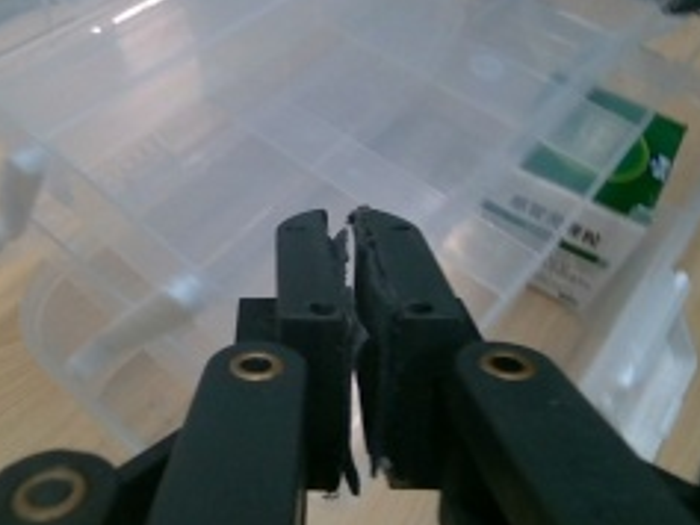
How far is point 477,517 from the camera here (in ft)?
0.231

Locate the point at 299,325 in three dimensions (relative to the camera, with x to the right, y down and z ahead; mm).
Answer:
(-7, 8, 81)

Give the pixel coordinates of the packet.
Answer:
(598,178)

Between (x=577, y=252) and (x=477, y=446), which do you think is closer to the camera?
(x=477, y=446)

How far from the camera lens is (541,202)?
12.84 inches

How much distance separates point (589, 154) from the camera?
0.332 metres

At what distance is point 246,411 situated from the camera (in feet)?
0.210

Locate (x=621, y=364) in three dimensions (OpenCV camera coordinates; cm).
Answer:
(9.8, 3.7, 24.9)

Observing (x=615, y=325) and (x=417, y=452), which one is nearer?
(x=417, y=452)

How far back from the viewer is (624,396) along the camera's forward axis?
25.3 cm

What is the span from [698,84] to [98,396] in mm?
344

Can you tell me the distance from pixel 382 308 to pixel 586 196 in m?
0.259

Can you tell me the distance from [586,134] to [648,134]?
3.2 centimetres

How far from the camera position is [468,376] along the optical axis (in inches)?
2.79

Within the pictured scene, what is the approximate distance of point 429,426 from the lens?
81mm

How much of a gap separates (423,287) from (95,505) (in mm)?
49

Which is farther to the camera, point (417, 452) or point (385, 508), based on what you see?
point (385, 508)

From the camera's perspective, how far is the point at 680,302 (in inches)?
10.43
